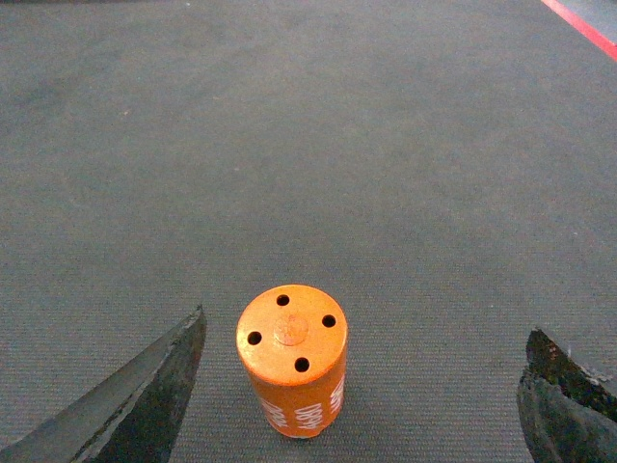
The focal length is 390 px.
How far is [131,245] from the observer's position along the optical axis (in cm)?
30.1

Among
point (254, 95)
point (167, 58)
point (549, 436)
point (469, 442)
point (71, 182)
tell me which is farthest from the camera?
point (167, 58)

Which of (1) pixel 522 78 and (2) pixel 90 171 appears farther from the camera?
(1) pixel 522 78

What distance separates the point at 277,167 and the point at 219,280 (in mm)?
139

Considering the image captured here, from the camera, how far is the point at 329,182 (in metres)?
0.350

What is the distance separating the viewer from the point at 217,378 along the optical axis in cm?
22.6

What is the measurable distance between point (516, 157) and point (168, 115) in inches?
14.87

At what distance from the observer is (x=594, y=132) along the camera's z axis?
0.407 metres

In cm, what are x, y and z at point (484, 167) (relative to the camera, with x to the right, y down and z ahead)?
(15.9, -6.9, 36.6)

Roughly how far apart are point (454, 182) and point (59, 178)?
36.7 cm

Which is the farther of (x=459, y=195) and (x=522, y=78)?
(x=522, y=78)

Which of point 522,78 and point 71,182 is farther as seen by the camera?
point 522,78

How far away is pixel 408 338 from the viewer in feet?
0.794

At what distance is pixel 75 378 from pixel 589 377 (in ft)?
0.831

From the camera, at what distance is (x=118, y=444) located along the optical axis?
6.4 cm

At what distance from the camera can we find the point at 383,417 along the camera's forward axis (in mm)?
210

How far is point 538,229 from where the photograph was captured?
30.7 centimetres

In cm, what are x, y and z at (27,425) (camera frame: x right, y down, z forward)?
(-15.6, 10.1, 21.0)

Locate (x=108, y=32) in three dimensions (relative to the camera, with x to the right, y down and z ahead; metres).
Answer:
(-0.352, -0.354, 0.654)

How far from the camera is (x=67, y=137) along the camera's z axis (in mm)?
418

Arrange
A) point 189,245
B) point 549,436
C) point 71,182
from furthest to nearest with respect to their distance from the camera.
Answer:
point 71,182
point 189,245
point 549,436

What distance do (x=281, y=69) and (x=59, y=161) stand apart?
29.8cm

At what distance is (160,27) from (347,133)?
469mm
